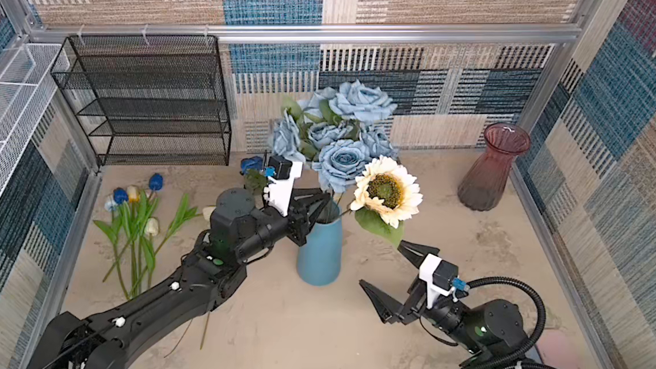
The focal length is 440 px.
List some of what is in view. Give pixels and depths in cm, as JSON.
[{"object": "black wire shelf rack", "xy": [136, 99], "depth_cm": 112.2}, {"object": "red ribbed glass vase", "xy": [482, 185], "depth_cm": 105.0}]
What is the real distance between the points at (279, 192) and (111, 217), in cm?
57.9
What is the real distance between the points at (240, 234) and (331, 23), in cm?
58.1
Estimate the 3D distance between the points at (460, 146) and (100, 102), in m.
1.004
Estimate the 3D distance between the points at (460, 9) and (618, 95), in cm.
36.4
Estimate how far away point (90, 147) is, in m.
1.205
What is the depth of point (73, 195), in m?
1.168
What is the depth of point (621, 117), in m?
0.875
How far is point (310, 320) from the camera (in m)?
0.936
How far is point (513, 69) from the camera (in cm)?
109.4
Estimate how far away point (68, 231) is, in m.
1.130
